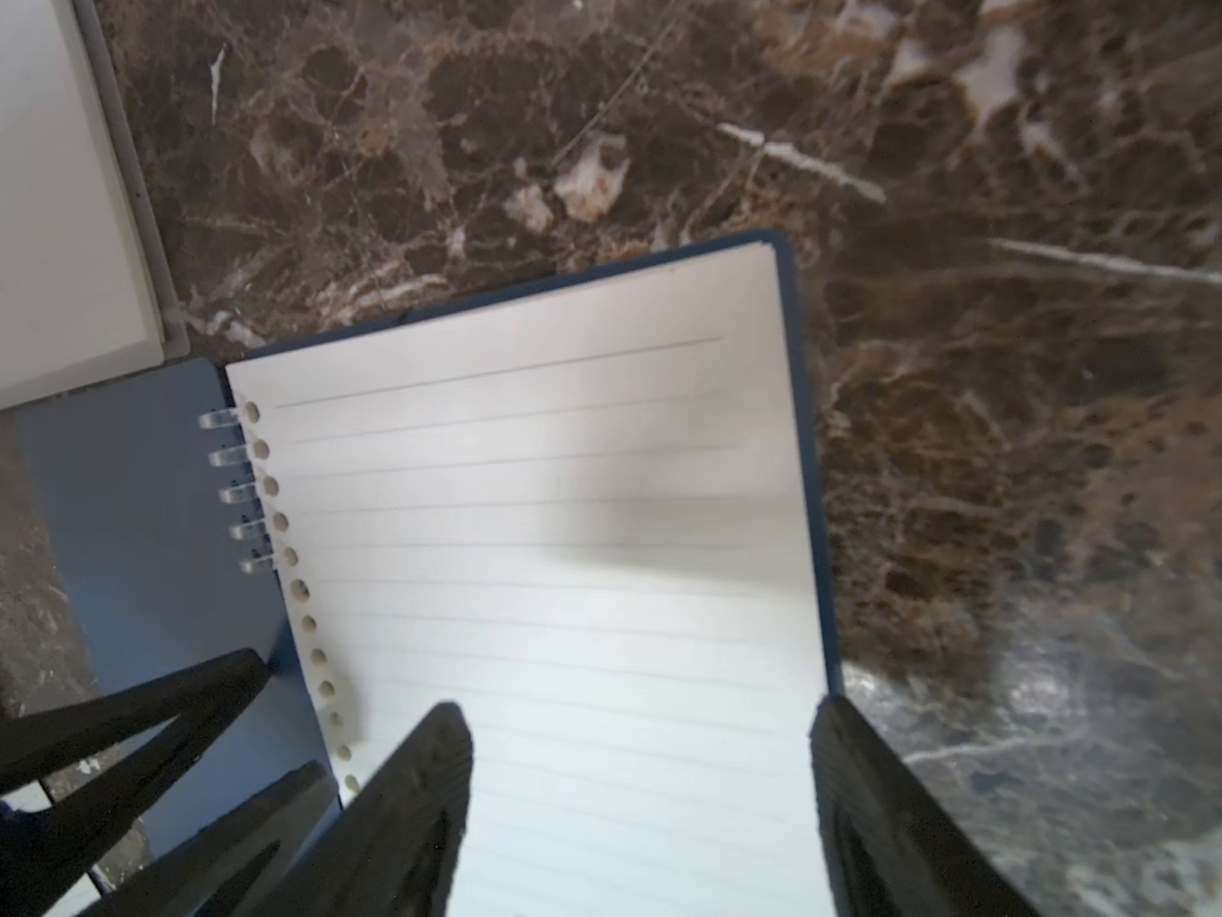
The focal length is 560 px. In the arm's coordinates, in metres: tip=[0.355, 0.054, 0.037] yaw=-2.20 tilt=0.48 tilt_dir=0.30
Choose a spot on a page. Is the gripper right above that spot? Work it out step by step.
Page: pixel (527, 468)
Where the gripper would land: (685, 651)
Gap right in the image ~ -0.036 m
Gap up in the image ~ 0.033 m
Image right, in the arm's axes = (cos(yaw), sin(yaw)) = (cos(-2.20), sin(-2.20)) = (-0.589, -0.808)
Image up, in the arm's axes = (-sin(yaw), cos(yaw)) = (0.808, -0.589)
Move = gap right * image right + gap up * image up = -0.036 * (-0.589, -0.808) + 0.033 * (0.808, -0.589) = (0.048, 0.010) m
Goal = tip + move = (0.355, 0.054) + (0.048, 0.010) = (0.403, 0.064) m
Length of the move = sqrt(0.048**2 + 0.010**2) = 0.049 m
Lined up (within 0.02 m)? 0.049 >= 0.02, so no
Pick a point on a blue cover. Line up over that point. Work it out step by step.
Blue cover: pixel (168, 603)
Where the gripper would land: (685, 651)
Gap right in the image ~ -0.190 m
Gap up in the image ~ -0.031 m (measured in the arm's xy plane; from this camera angle, the point appears above the landing spot)
Image right, in the arm's axes = (cos(yaw), sin(yaw)) = (cos(-2.20), sin(-2.20)) = (-0.589, -0.808)
Image up, in the arm's axes = (-sin(yaw), cos(yaw)) = (0.808, -0.589)
Move = gap right * image right + gap up * image up = -0.190 * (-0.589, -0.808) + (-0.031) * (0.808, -0.589) = (0.087, 0.172) m
Goal = tip + move = (0.355, 0.054) + (0.087, 0.172) = (0.442, 0.226) m
Length of the move = sqrt(0.087**2 + 0.172**2) = 0.193 m
Lined up already (within 0.02 m)? 0.193 >= 0.02, so no
